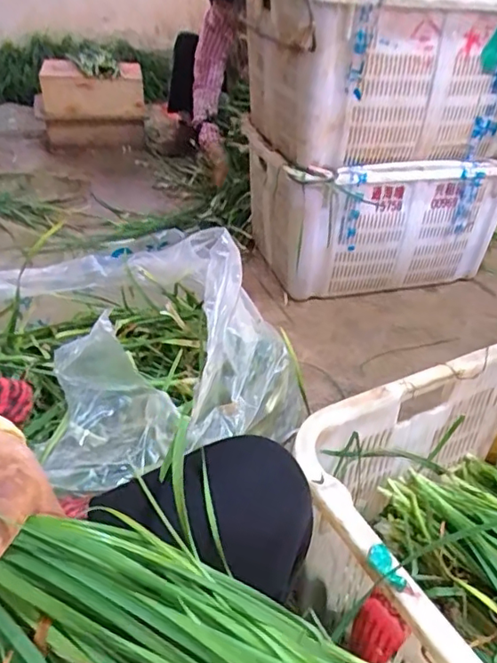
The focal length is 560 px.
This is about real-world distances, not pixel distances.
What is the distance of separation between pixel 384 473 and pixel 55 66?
7.721 feet

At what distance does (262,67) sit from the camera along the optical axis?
1444 mm

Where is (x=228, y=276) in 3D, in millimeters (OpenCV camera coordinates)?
(-24, -67, 708)

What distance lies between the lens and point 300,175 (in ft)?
4.462

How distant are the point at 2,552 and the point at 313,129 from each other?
1214 millimetres

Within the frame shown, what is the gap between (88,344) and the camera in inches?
27.20

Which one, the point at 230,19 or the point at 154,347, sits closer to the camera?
the point at 154,347

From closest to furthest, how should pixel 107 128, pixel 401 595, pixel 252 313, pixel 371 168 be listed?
pixel 401 595 → pixel 252 313 → pixel 371 168 → pixel 107 128

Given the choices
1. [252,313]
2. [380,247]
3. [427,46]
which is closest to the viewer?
[252,313]

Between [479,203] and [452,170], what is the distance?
0.500ft

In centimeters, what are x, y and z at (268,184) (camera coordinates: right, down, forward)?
(5.5, -39.7, 155.4)

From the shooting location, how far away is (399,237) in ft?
5.131

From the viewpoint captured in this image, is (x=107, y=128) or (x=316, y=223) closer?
(x=316, y=223)

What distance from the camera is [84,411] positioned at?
644mm

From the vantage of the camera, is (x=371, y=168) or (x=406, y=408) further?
(x=371, y=168)

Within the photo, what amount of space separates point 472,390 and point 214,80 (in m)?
1.797

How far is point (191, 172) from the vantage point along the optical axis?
7.930 ft

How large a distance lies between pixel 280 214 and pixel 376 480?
914 mm

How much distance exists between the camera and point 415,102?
1.326m

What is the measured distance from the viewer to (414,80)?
4.370ft

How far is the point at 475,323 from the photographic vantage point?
163.7 centimetres

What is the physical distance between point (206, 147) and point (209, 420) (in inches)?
70.00

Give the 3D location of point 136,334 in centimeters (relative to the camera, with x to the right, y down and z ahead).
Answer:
(-16.2, 0.6, 83.3)
